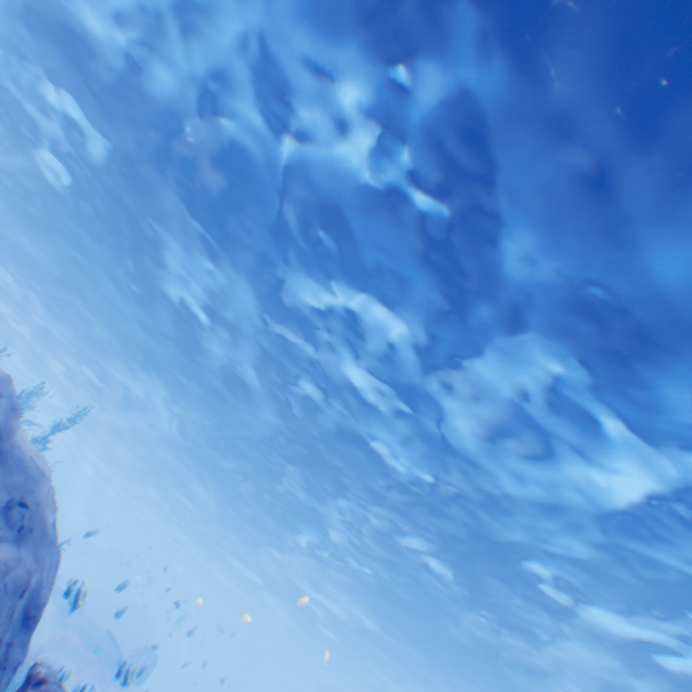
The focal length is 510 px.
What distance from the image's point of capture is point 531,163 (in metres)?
8.45

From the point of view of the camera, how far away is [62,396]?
3631 cm

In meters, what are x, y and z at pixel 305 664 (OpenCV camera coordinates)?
(-4.73, 35.99, 55.55)

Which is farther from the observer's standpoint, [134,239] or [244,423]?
[244,423]

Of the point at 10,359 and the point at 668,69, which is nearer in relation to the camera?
the point at 668,69

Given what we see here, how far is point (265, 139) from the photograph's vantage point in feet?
35.6

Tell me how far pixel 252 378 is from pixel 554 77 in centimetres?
1318

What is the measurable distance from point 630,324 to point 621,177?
264cm

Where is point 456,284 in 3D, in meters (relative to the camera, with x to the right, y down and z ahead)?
(2.19, -1.21, 10.69)

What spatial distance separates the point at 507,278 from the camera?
393 inches

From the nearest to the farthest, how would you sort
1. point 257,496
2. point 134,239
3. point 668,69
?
point 668,69
point 134,239
point 257,496

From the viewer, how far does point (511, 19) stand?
7.39m

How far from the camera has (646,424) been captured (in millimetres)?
10492

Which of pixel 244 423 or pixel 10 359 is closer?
pixel 244 423

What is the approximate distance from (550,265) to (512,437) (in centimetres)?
501

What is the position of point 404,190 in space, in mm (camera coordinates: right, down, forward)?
(1041, -2894, 9924)

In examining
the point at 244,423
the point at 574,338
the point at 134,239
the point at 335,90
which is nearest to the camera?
the point at 335,90

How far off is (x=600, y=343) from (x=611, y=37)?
4983mm

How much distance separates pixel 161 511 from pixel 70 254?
31230 millimetres

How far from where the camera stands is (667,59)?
22.5ft

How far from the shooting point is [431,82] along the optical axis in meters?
8.43

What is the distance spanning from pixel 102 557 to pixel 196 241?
1995 inches

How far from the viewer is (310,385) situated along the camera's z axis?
1624 centimetres
